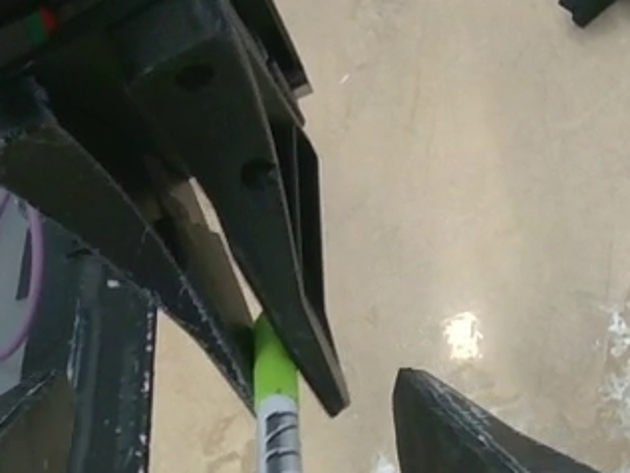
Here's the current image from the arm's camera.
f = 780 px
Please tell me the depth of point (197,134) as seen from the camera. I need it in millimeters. 162 millimeters
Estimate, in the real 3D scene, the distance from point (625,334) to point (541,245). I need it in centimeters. 6.0 centimeters
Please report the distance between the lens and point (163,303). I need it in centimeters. 19.0 centimeters
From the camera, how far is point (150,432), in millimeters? 438 millimeters
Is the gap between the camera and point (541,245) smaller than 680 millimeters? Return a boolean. True
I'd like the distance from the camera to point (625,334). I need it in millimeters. 337 millimeters
